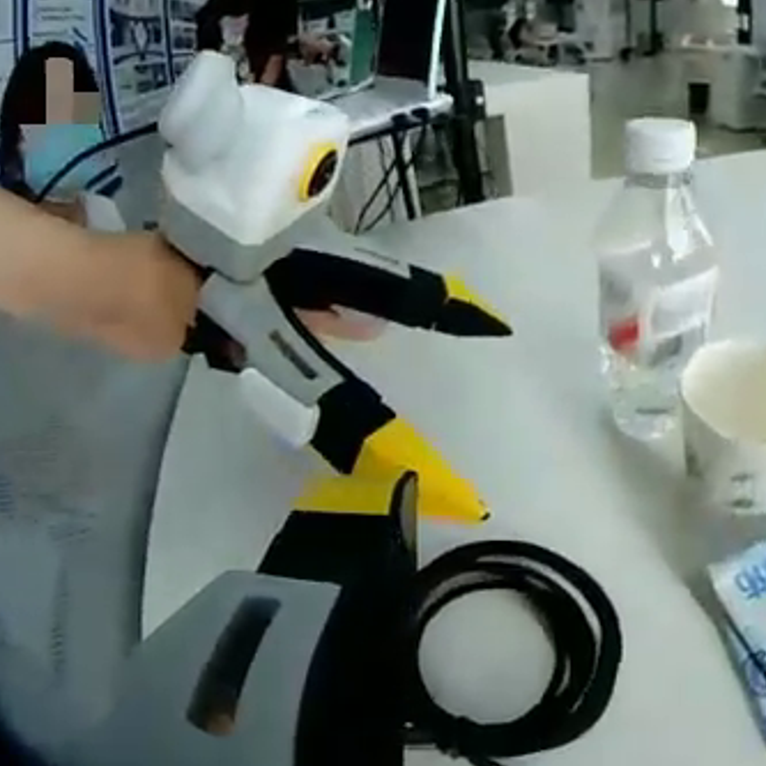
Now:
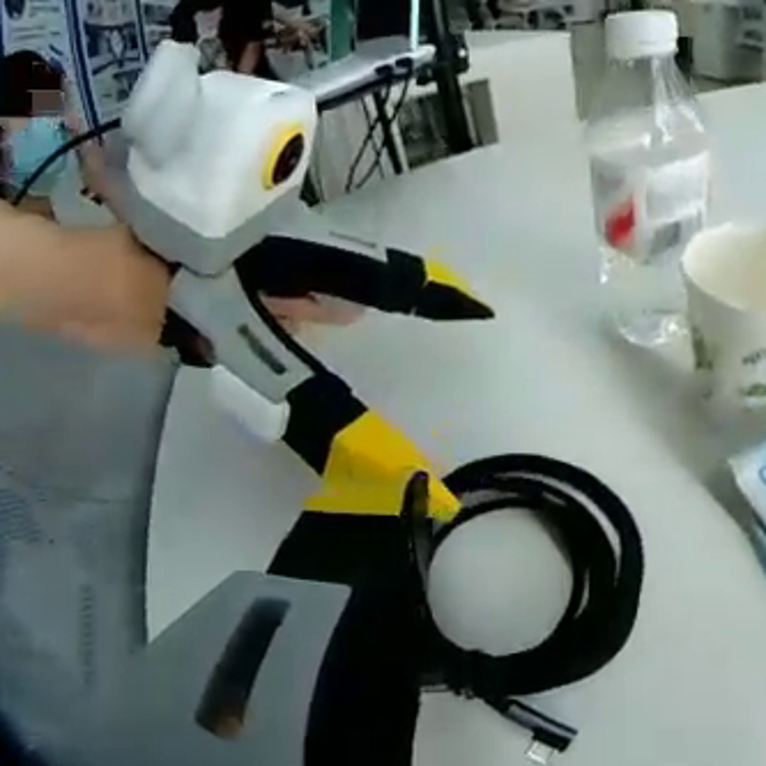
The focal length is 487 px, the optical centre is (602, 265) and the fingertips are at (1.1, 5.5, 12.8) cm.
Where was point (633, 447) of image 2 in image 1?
[621, 540]
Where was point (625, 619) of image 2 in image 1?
[601, 698]
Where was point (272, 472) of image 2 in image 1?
[281, 487]
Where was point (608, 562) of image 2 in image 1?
[588, 644]
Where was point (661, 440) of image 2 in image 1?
[648, 536]
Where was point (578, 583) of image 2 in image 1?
[560, 665]
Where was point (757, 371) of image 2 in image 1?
[744, 488]
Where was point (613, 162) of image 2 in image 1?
[621, 273]
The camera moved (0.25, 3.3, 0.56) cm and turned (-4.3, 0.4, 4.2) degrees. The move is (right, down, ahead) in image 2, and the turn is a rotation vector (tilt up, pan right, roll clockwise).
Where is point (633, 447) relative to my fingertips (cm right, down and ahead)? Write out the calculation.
Match in image 1: (621, 540)
Lens distortion: too large to triangulate
Depth ≈ 21.3 cm
Right of the camera ≈ 1.4 cm
Down from the camera ≈ 8.4 cm
From the fingertips = (right, down, depth) - fingertips = (1.4, 8.4, 21.3) - (1.1, 5.5, 12.8) = (0.3, 2.9, 8.5) cm
Would the fingertips close on that exact spot? no
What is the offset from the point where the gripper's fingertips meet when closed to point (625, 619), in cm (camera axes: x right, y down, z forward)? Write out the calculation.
Match in image 1: (601, 698)
Lens distortion: too large to triangulate
Depth ≈ 13.8 cm
Right of the camera ≈ 0.8 cm
Down from the camera ≈ 12.4 cm
From the fingertips = (right, down, depth) - fingertips = (0.8, 12.4, 13.8) - (1.1, 5.5, 12.8) = (-0.3, 6.9, 1.0) cm
Would the fingertips close on that exact spot? no
